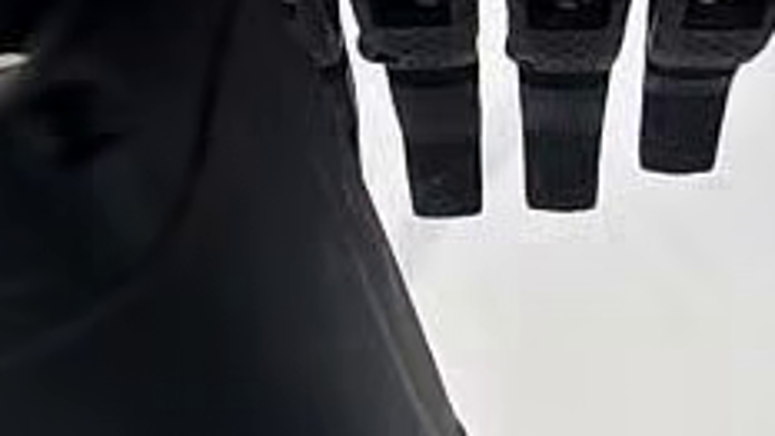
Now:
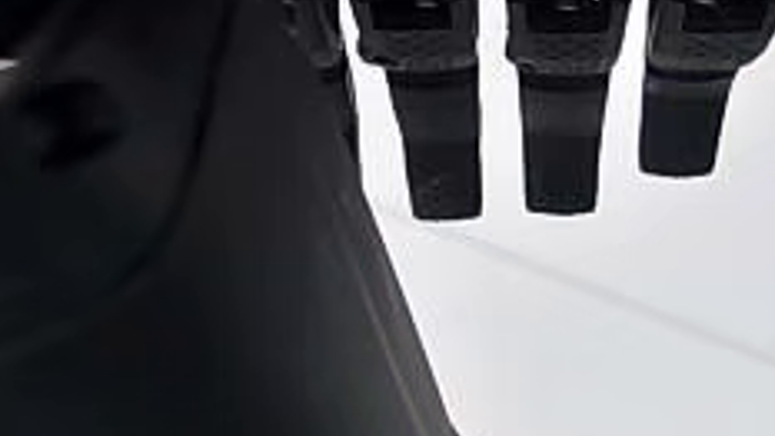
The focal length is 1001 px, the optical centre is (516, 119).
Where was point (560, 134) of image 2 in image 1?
on the gripper
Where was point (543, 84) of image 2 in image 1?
on the gripper
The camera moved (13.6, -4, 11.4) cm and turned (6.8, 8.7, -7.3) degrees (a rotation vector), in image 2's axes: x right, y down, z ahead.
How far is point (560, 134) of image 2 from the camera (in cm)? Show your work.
Match in image 1: it moves with the camera, so can't triangulate
Depth: about 17.6 cm
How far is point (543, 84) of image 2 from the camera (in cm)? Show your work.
Match in image 1: it moves with the camera, so can't triangulate
Depth: about 16.3 cm
